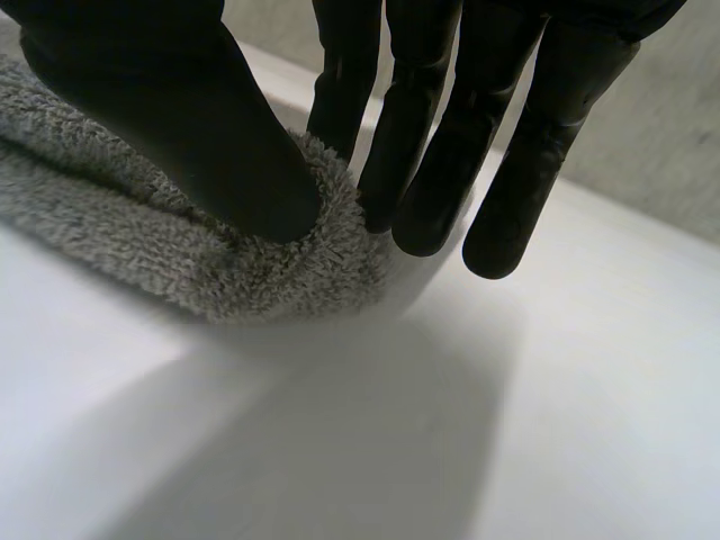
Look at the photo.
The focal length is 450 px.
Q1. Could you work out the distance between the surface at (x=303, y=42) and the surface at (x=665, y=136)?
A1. approximately 539 millimeters

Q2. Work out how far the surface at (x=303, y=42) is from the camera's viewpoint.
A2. approximately 718 millimeters

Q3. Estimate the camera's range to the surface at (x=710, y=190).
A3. approximately 528 millimeters

